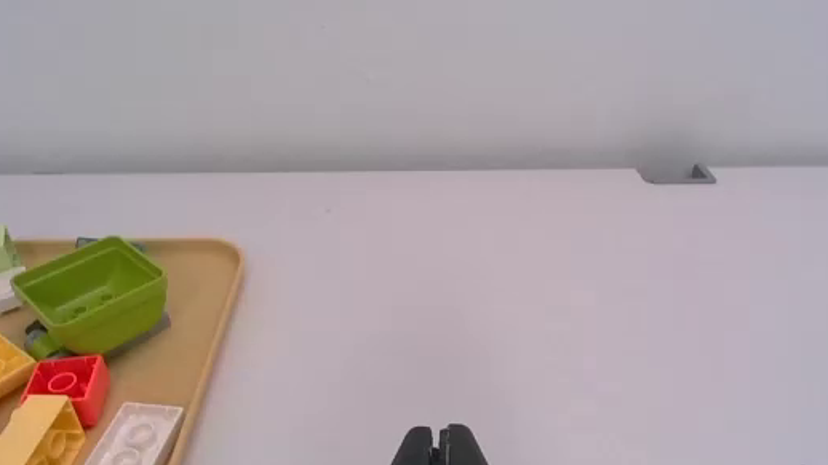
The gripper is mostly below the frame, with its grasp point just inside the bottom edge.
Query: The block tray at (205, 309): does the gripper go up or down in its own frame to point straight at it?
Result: down
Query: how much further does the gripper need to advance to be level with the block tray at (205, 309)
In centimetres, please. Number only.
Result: 26.6
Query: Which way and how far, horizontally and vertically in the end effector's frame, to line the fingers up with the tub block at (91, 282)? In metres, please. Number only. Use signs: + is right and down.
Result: [-0.210, 0.122]
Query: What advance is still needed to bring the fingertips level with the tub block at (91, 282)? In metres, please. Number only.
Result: 0.261
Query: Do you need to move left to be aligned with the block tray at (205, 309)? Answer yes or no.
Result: yes
